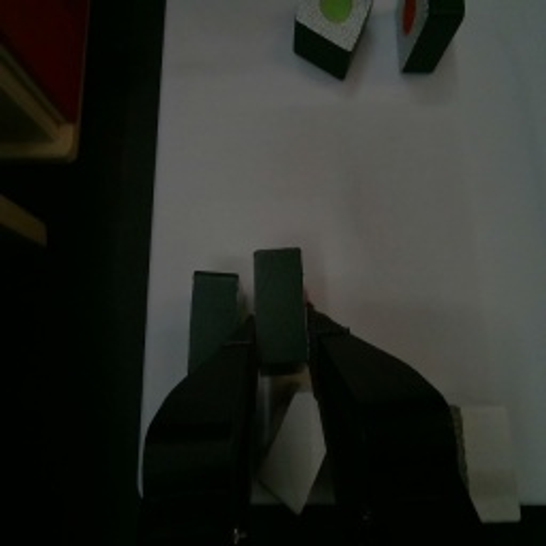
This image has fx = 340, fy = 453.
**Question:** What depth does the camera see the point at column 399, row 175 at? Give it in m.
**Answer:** About 0.191 metres

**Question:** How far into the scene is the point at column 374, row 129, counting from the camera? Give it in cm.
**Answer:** About 19.5 centimetres

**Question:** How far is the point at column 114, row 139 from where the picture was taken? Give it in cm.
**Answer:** About 20.4 centimetres

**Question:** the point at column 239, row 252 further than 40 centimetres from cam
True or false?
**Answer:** False

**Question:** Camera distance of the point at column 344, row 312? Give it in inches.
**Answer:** About 7.1 inches

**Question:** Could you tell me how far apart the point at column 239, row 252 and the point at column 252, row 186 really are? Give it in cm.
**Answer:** About 3.0 centimetres

